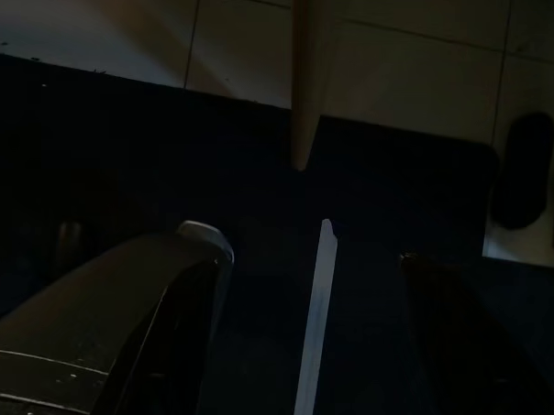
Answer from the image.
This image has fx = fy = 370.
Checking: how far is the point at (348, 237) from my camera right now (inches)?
Its depth is about 25.7 in.

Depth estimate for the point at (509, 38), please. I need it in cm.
Estimated at 68.4 cm.

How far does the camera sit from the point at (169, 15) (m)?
It's roughly 0.617 m from the lens.

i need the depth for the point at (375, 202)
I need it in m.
About 0.661 m from the camera.

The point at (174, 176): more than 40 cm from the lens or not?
Yes

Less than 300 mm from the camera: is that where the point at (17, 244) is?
No

